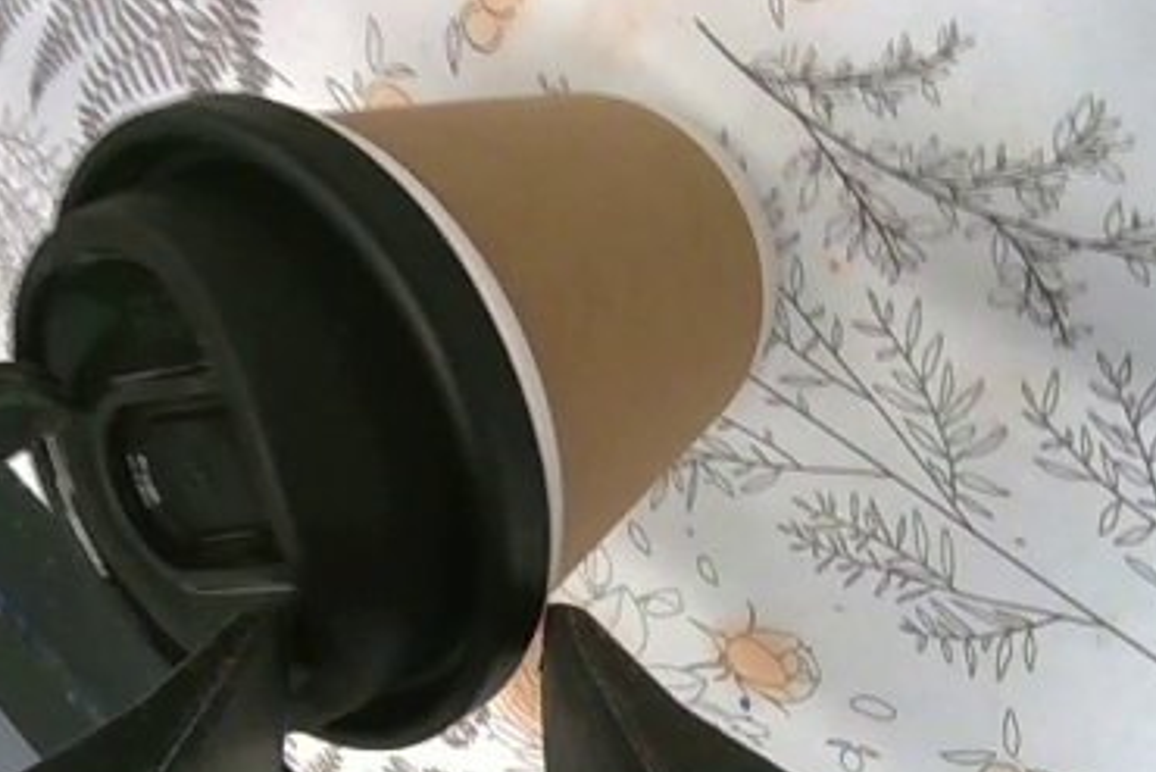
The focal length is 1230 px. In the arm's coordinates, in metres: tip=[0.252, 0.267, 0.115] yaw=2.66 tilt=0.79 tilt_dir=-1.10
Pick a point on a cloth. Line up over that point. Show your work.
Cloth: at (1035, 554)
Where the gripper would land: (411, 634)
Gap right in the picture ~ 0.048 m
Gap up in the picture ~ -0.016 m (as if seen from straight overhead; perspective puts the point's pixel above the landing spot)
Picture right, in the arm's axes = (cos(yaw), sin(yaw)) = (cos(2.66), sin(2.66)) = (-0.886, 0.463)
Picture up, in the arm's axes = (-sin(yaw), cos(yaw)) = (-0.463, -0.886)
Move = gap right * picture right + gap up * picture up = 0.048 * (-0.886, 0.463) + (-0.016) * (-0.463, -0.886) = (-0.035, 0.036) m
Target = tip + move = (0.252, 0.267) + (-0.035, 0.036) = (0.217, 0.303) m
Length of the move = sqrt((-0.035)**2 + 0.036**2) = 0.050 m
Lined up to begin with (within 0.02 m)? 0.050 >= 0.02, so no
